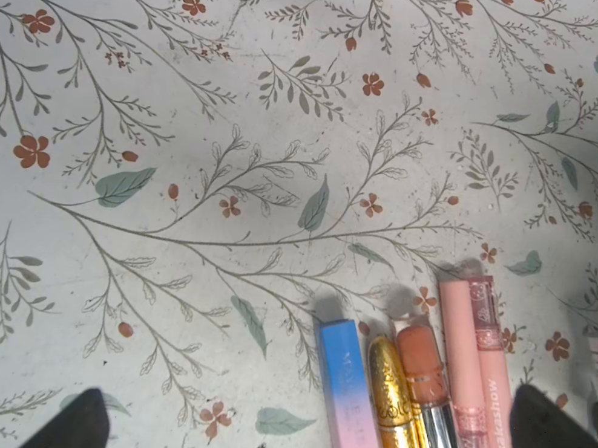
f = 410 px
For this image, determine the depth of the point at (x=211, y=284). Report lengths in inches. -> 9.0 inches.
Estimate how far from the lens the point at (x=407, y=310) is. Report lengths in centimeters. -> 25.0 centimeters.
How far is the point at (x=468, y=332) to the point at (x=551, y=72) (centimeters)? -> 20.4 centimeters.
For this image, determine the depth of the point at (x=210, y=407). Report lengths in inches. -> 8.7 inches.
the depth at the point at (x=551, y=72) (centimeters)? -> 30.3 centimeters.
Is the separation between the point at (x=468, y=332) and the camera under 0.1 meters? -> No.
